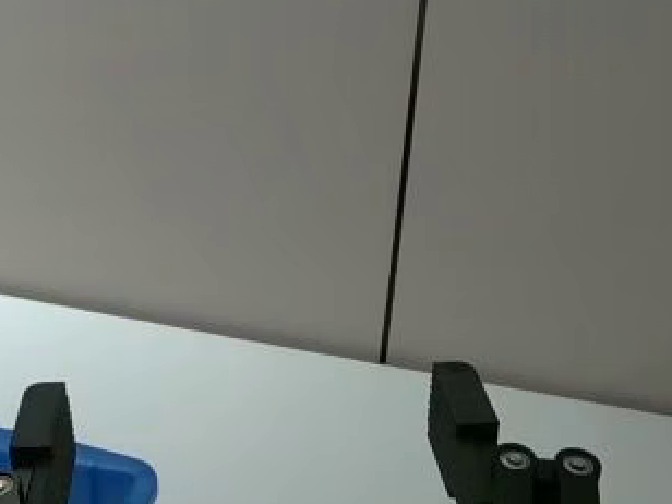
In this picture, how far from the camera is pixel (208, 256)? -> It's 22.5 inches away.
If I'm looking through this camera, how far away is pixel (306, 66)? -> Roughly 19.9 inches from the viewpoint.
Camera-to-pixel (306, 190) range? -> Approximately 21.2 inches.
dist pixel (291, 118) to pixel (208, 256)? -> Approximately 4.5 inches.
